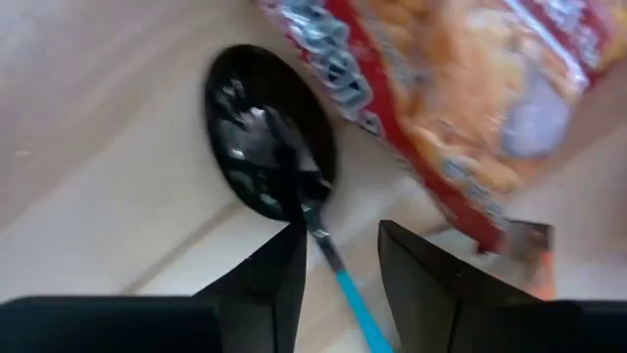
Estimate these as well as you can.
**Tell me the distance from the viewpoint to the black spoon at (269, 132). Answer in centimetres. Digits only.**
11.1

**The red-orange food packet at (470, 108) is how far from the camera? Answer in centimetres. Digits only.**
7.5

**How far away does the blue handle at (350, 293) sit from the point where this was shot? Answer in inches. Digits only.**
5.3

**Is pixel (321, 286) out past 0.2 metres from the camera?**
no

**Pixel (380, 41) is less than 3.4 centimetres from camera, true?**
no

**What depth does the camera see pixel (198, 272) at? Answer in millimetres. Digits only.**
126

